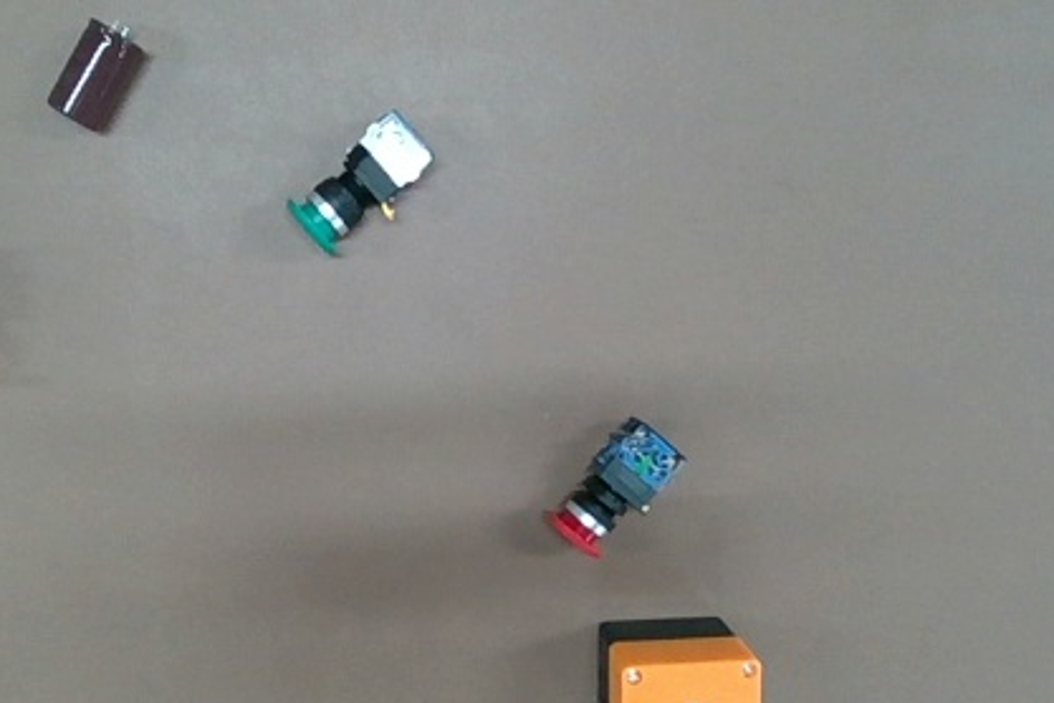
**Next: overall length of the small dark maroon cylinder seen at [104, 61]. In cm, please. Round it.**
That's around 5 cm.

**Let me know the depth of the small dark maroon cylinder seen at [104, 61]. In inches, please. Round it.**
Around 20 in.

